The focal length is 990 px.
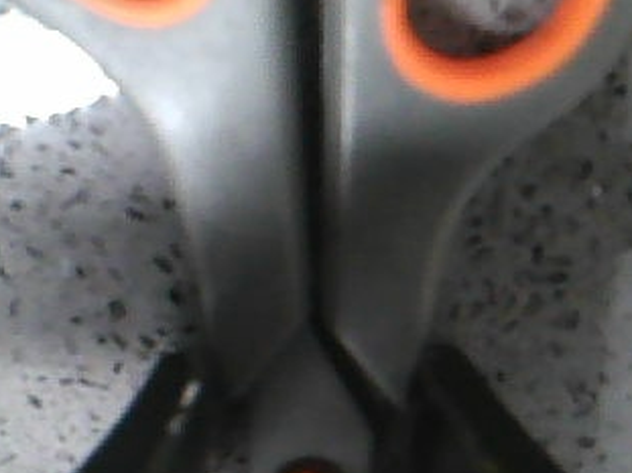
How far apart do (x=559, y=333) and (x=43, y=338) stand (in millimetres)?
64

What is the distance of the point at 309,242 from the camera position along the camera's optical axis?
0.11 m

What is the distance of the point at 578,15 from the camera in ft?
0.33

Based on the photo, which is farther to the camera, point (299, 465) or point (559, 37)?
point (299, 465)

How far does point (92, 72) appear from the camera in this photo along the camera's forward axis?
11.3cm

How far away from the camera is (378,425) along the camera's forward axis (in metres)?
0.12

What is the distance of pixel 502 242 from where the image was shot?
4.76 inches

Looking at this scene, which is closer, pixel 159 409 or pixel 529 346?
pixel 159 409

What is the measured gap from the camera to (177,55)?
0.10 m

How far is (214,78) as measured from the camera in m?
0.10

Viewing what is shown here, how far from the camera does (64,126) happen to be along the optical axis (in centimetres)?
11.6

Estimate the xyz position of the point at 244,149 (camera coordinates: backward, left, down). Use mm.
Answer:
(-106, 8, -9)

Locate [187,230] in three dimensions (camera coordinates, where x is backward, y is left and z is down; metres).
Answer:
(-0.111, 0.014, -0.001)

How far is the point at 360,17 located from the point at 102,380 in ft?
0.19

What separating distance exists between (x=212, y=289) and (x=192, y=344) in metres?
0.02

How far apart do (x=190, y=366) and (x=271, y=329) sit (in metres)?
0.02

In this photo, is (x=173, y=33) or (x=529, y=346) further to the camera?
(x=529, y=346)

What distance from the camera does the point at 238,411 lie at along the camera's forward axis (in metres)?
0.12

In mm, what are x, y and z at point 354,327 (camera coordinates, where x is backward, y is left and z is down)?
(-114, -4, 10)

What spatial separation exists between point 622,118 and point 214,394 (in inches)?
2.32

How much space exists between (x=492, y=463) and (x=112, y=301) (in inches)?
2.13
